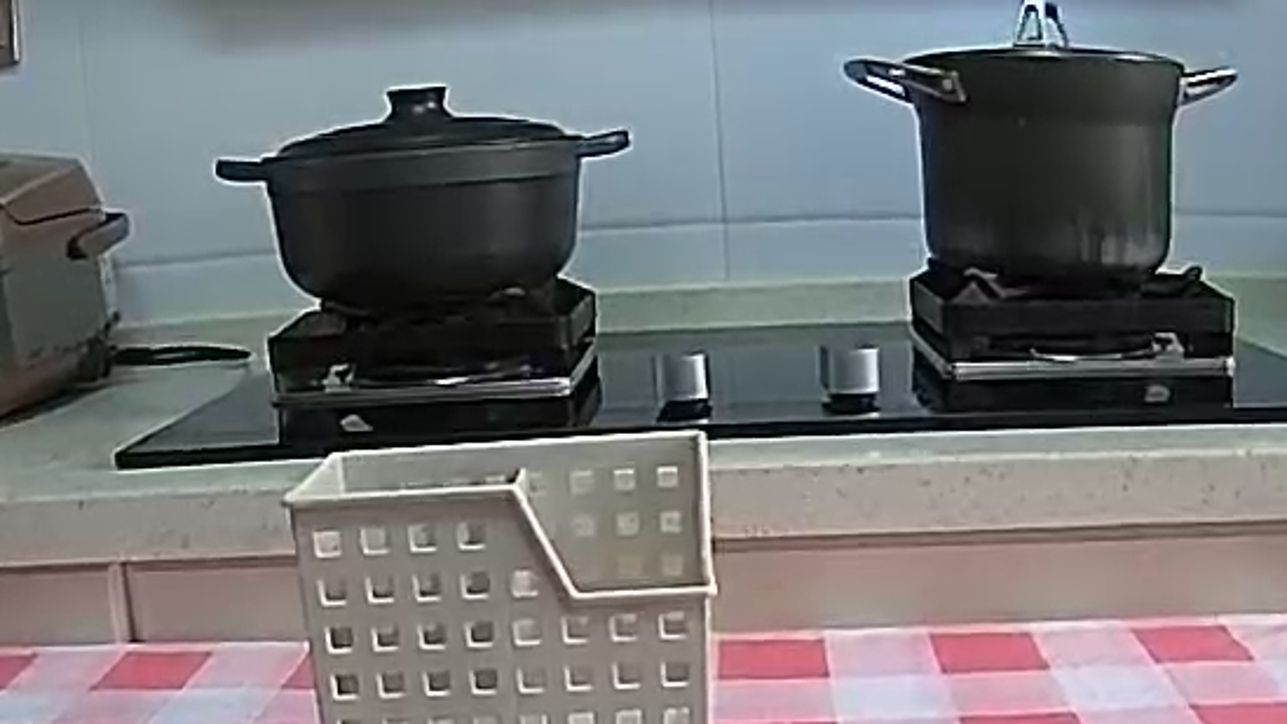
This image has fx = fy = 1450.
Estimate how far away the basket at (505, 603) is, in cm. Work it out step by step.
True size ≈ 14.1 cm
Edge pixels: (313, 669), (709, 645)
Size in pixels = √((709 - 313)² + (669 - 645)²) = 397 px
Distance from the camera = focal length × true size / size in pixels = 1450 × 14.1 / 397 = 51.5 cm
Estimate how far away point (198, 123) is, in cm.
134.0
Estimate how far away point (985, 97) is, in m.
0.895
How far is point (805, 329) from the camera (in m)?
1.180
